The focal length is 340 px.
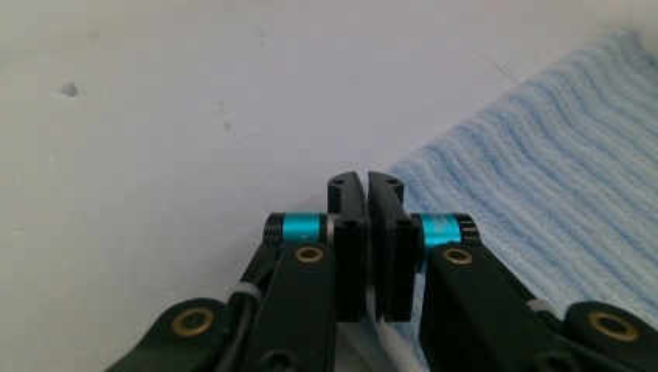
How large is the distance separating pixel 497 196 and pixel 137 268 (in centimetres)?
12.1

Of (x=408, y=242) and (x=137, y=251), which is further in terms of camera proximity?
(x=137, y=251)

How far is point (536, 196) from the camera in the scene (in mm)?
129

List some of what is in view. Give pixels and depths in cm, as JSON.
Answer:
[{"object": "towel", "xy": [543, 155], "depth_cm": 15.2}]

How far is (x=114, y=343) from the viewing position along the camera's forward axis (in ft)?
0.283

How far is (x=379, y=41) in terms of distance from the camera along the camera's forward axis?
0.181 m

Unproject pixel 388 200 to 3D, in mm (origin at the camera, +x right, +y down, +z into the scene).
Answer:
(15, 4, 84)

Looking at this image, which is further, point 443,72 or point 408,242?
point 443,72

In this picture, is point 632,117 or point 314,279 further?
point 632,117

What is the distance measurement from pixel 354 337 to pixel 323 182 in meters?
0.058

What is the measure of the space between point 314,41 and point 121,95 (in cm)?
9.2

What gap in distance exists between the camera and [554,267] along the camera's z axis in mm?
105

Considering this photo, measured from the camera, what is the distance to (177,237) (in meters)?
0.104

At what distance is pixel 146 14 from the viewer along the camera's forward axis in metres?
0.158

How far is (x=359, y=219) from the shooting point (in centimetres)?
7.9

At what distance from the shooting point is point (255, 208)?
0.375 ft

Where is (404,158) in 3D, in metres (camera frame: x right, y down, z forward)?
(0.031, -0.011, 0.137)

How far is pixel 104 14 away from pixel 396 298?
0.571 feet
